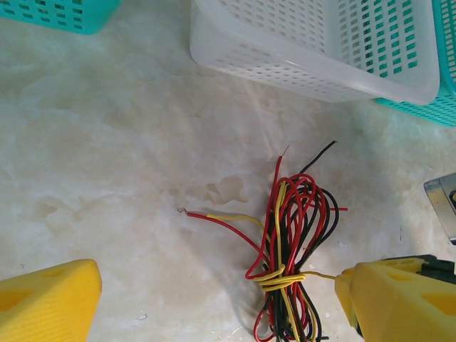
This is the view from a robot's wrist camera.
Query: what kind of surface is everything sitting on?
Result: a pale, marbled-looking surface
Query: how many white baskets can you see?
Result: there's one white basket.
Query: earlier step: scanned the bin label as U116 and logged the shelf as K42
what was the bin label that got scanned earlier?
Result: U116
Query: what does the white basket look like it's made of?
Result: it looks like it's made of plastic.
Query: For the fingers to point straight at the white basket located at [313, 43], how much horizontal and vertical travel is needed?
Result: 11.0 centimetres right, 6.6 centimetres up
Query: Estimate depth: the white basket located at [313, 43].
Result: About 34.7 centimetres
